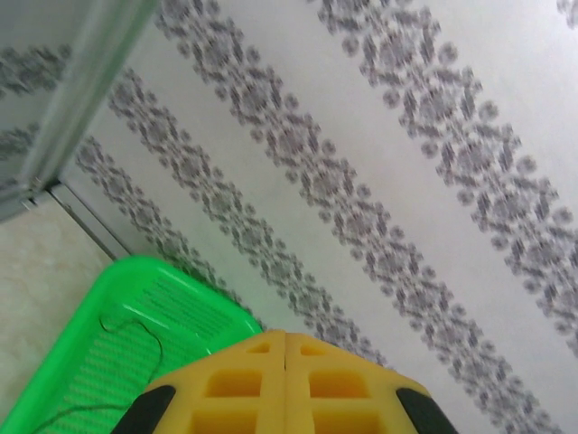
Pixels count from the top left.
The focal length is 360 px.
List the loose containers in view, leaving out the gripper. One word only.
basket

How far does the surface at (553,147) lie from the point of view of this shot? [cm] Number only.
29.6

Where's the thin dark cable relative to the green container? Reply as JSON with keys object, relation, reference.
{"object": "thin dark cable", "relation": "in", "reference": "green container"}

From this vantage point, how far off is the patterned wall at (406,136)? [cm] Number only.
33.6

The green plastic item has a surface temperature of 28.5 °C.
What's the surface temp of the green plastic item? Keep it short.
28.5 °C

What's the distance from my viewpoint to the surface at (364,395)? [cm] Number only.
6.6

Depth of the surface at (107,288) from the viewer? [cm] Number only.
42.2

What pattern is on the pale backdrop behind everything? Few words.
bands of grey floral motifs

